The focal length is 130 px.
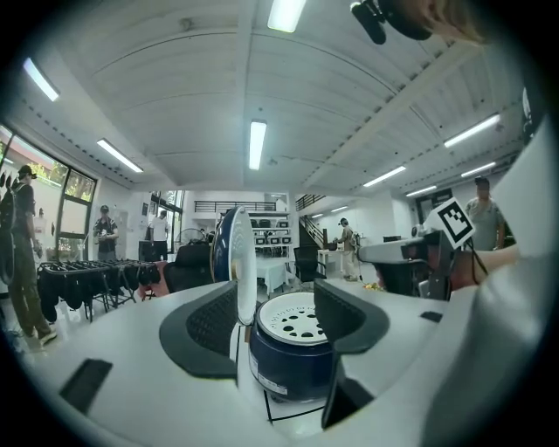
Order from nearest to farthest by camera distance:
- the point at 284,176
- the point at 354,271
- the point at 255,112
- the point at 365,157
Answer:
the point at 255,112
the point at 365,157
the point at 354,271
the point at 284,176

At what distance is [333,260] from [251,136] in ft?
15.126

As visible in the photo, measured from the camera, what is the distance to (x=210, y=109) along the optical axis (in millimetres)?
1352

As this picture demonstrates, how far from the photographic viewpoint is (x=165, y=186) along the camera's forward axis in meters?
3.032

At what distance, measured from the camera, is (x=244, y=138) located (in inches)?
75.96

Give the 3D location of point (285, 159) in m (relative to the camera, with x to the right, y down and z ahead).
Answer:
(0.162, -1.305, 2.731)

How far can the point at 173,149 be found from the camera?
1962 mm

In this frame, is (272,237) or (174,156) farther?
(272,237)

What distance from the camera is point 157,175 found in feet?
8.386

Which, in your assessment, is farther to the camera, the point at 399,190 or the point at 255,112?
the point at 399,190

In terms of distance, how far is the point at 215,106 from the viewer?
131.0cm

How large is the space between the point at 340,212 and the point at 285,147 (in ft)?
14.924

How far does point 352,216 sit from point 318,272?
12.809ft

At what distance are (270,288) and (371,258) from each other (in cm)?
229.7

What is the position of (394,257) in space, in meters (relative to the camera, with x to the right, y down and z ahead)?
(0.169, 0.056, 0.151)

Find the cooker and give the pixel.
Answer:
[293,367]

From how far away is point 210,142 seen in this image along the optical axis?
200.0 cm

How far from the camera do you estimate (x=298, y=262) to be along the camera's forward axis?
2528mm
